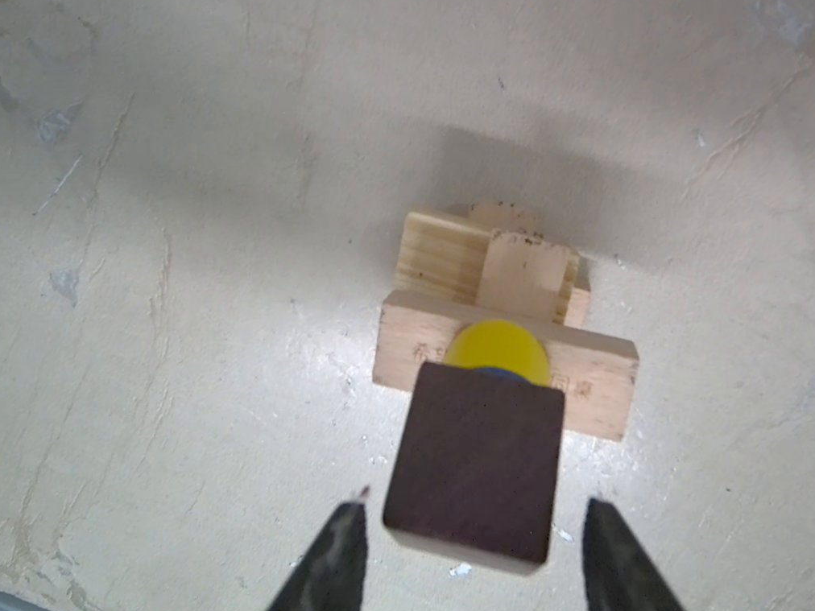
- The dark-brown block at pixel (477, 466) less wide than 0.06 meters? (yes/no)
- yes
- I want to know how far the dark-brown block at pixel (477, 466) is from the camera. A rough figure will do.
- The camera is 10 centimeters from the dark-brown block at pixel (477, 466).
